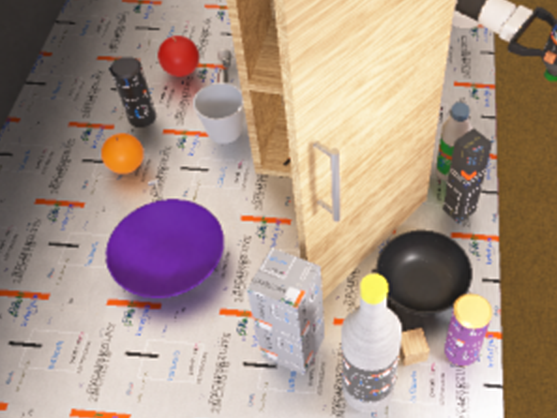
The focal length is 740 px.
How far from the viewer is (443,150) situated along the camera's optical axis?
122.4cm

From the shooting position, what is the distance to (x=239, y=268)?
3.963 feet

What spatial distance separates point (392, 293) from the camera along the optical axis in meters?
1.143

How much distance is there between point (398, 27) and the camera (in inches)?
33.12

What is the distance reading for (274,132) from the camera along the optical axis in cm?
135.5

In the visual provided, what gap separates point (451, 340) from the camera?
103.6 cm

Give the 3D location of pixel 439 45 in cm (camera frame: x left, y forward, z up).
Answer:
(-21.2, 94.9, 21.4)

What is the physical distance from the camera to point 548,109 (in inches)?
92.12

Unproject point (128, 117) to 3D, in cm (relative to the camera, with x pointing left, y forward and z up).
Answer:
(27.0, 138.5, 16.8)

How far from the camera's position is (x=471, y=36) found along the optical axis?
4.880 feet

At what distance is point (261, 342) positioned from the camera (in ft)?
3.498

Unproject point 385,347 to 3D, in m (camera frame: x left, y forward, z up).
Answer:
(-0.131, 0.893, -0.170)
